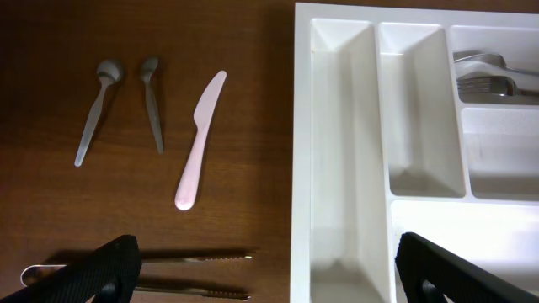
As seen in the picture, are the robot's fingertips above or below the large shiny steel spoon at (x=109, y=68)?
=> Below.
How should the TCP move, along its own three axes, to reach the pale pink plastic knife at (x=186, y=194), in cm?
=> left 9.1; down 10.2; forward 18.0
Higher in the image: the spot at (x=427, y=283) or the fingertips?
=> The fingertips.
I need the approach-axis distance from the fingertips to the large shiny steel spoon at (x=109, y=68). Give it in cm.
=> 27.1
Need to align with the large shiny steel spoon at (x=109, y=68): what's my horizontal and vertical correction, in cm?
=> left 19.5; up 1.8
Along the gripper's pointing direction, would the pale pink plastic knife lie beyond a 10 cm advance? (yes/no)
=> Yes.
